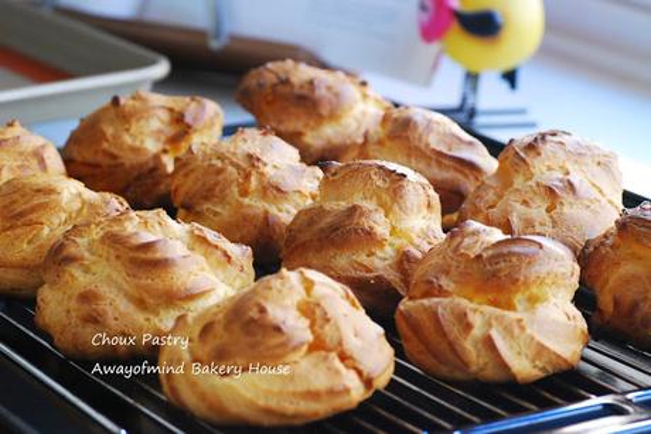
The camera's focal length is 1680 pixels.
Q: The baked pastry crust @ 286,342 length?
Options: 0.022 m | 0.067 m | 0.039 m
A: 0.067 m
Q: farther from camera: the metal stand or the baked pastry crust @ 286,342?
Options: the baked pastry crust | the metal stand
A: the metal stand
